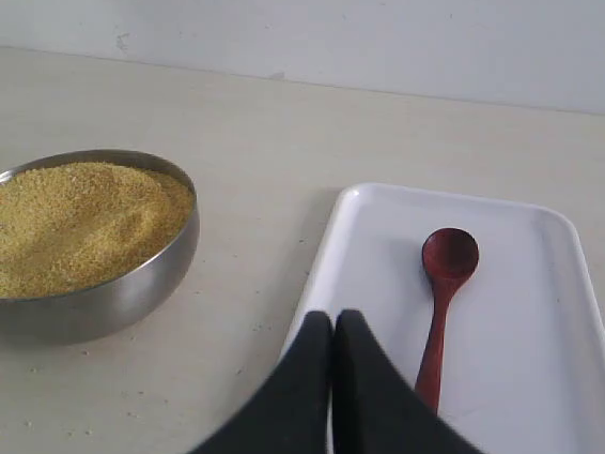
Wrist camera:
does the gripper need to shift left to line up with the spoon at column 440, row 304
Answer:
no
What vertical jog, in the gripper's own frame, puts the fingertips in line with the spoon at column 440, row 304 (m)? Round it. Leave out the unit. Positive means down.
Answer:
0.12
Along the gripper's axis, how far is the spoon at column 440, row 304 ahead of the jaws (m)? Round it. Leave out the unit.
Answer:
0.21
